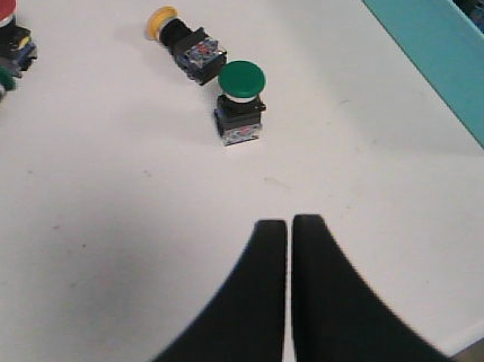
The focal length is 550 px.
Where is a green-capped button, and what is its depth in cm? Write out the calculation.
Position in the image: (242, 80)
Edges: (218, 80), (264, 80)
Span in the image = 264 − 218 = 46 px
Physical span ≈ 3.7 cm
Depth = focal length × physical span ÷ span in the image = 550 × 3.7 ÷ 46 = 44.2 cm
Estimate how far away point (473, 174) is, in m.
0.508
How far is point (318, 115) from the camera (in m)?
0.522
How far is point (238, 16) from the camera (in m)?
0.585
